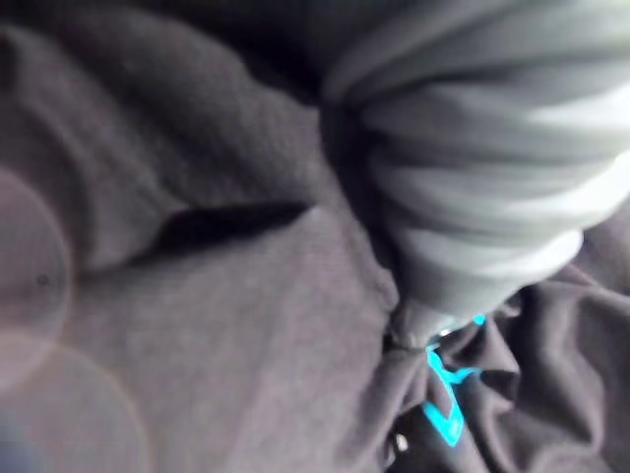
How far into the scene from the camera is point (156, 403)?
10.0cm

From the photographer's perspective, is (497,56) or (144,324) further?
(144,324)

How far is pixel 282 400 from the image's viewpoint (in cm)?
9.6

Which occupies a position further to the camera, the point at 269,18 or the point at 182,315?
the point at 182,315

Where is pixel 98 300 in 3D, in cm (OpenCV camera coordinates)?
(-7.3, 1.8, 9.7)

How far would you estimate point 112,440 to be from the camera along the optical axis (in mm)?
97

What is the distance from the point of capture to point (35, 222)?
0.321 ft

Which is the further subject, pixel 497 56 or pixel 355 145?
pixel 355 145

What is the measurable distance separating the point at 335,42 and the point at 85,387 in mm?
125

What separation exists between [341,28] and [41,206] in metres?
0.12

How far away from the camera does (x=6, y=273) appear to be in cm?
8.8

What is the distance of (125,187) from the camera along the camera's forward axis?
99 millimetres

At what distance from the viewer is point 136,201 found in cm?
9.9

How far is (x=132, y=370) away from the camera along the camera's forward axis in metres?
0.10

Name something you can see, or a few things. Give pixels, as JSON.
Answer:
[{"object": "black cloth", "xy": [246, 345]}]

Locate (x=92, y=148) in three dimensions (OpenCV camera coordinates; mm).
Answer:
(-76, -32, 98)
